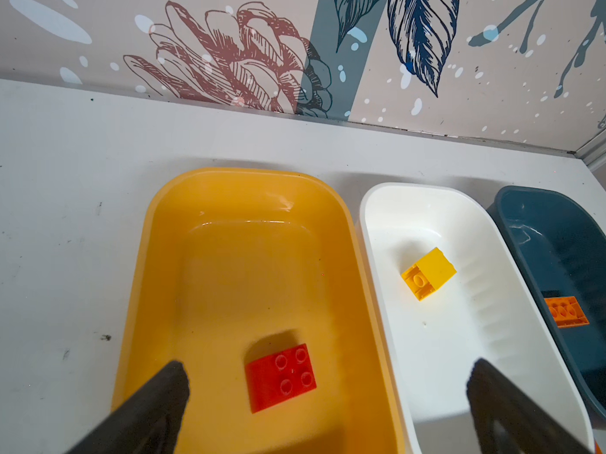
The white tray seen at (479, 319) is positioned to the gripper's right.
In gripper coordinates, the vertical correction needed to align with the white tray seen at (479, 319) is 16 centimetres down.
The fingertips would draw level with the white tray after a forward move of 17 centimetres.
